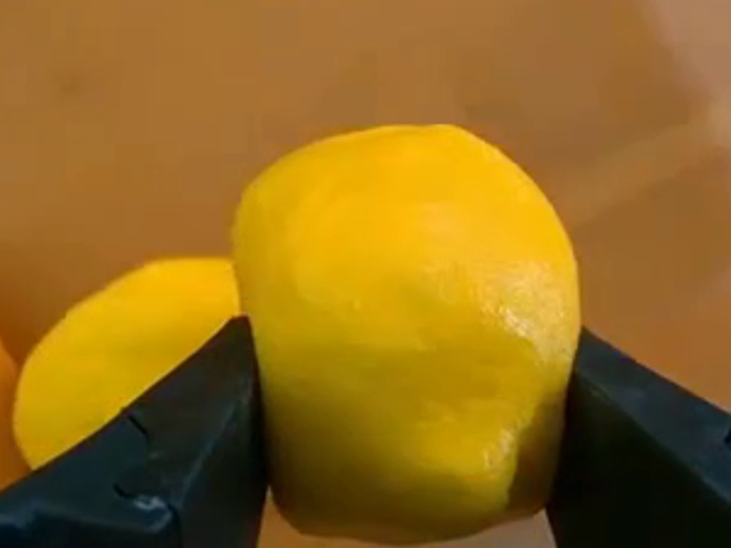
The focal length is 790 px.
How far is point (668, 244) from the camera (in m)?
0.182
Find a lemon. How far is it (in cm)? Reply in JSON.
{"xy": [405, 261], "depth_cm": 8.4}
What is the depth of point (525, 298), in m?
0.084
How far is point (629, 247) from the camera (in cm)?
18.3
